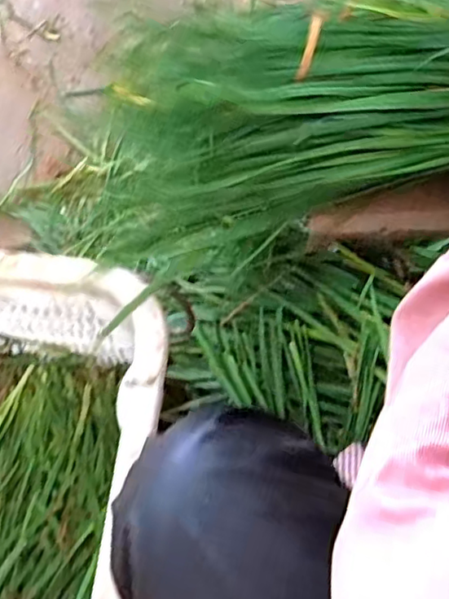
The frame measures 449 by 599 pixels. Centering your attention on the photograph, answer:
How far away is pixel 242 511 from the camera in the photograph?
37.1 centimetres

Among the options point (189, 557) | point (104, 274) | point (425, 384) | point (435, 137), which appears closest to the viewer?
point (425, 384)

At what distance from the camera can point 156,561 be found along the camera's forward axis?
0.37 m

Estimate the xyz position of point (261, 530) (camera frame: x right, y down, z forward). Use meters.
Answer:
(0.024, 0.132, 0.369)

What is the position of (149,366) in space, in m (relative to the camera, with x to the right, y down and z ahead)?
(-0.057, 0.049, 0.476)

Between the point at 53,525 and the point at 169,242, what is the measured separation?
0.32m

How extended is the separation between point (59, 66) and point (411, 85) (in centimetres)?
73.1

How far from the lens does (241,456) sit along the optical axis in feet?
1.26

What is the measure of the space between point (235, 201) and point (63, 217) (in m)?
0.47

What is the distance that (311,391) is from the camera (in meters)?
0.57

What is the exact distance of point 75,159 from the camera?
0.91 metres

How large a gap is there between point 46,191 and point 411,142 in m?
0.63

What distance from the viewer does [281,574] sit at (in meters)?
0.36

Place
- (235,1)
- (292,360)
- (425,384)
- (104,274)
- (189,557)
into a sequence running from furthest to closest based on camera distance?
(235,1)
(292,360)
(104,274)
(189,557)
(425,384)

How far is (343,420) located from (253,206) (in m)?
0.22

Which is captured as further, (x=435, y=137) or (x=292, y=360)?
(x=292, y=360)

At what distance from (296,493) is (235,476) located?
4.2 centimetres

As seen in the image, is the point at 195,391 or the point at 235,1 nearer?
the point at 195,391

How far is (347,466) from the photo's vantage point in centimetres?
49.6

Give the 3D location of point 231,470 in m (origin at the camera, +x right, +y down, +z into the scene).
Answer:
(0.006, 0.102, 0.380)

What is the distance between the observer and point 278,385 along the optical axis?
1.905 ft

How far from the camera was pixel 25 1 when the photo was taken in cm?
102.8

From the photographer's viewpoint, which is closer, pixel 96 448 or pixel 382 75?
pixel 382 75
